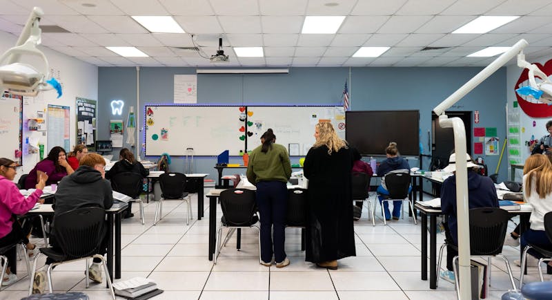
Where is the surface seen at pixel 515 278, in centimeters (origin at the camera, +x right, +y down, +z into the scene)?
(223, 120, 383)

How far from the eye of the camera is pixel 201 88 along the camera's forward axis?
9.69 m

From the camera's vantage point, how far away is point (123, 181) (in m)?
6.12

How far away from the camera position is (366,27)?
6.28 m

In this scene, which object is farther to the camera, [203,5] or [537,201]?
[203,5]

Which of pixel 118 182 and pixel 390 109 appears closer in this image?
pixel 118 182

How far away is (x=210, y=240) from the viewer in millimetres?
4414

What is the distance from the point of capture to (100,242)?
10.8 ft

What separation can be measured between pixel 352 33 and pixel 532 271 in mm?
4237

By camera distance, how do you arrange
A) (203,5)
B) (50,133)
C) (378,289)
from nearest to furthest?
(378,289) < (203,5) < (50,133)

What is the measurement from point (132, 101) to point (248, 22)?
188 inches

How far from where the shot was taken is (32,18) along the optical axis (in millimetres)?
1650

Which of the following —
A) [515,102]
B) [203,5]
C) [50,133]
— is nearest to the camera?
[203,5]

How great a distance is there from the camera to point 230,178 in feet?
20.6

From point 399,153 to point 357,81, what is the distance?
2.07 meters

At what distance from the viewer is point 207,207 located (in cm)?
771

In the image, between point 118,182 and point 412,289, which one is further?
point 118,182

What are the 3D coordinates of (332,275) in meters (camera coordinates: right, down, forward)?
(0.55, 1.21, 3.98)

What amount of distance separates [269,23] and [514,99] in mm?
6482

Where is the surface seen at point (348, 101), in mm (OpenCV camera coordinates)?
(1709, -1126, 9625)

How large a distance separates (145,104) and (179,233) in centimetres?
498

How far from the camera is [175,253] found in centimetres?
468

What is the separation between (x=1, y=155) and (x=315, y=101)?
6292 millimetres
